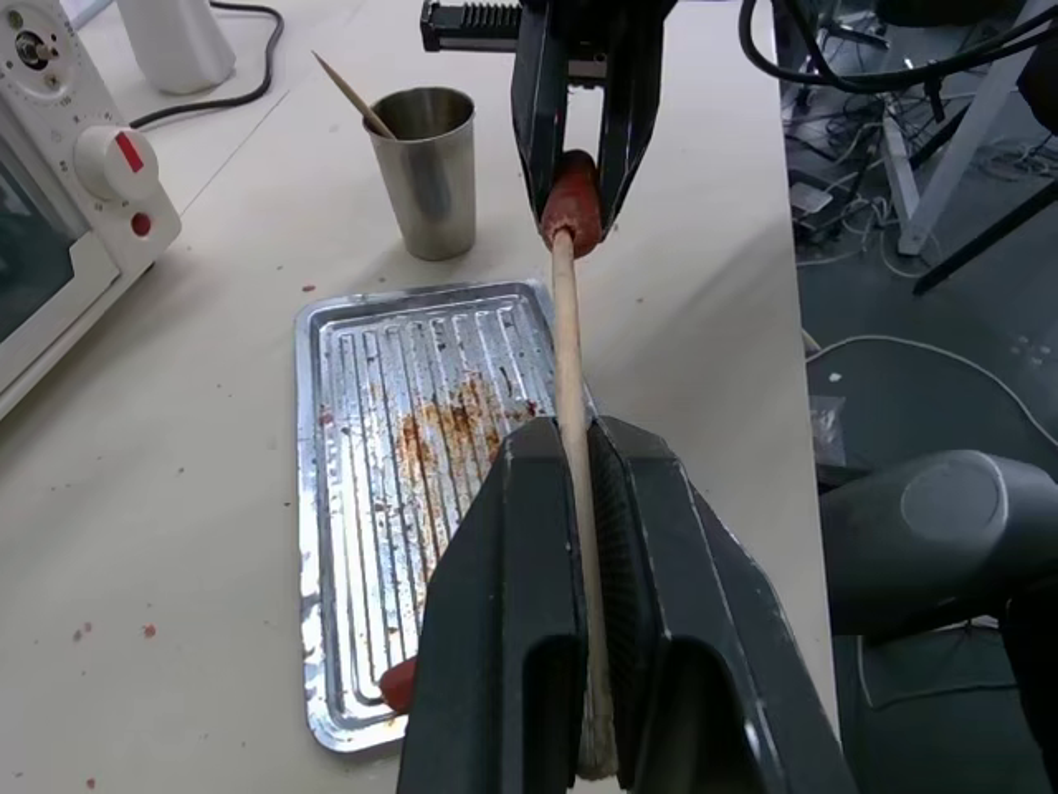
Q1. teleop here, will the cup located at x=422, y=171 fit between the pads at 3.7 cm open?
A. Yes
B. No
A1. B. No

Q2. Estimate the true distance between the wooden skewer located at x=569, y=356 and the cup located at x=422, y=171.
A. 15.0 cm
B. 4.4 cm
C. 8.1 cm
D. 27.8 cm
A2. D. 27.8 cm

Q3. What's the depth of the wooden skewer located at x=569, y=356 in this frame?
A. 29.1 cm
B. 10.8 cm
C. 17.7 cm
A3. B. 10.8 cm

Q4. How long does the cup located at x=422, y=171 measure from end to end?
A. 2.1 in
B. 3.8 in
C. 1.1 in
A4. B. 3.8 in

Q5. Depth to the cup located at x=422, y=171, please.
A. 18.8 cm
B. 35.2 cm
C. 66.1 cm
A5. B. 35.2 cm

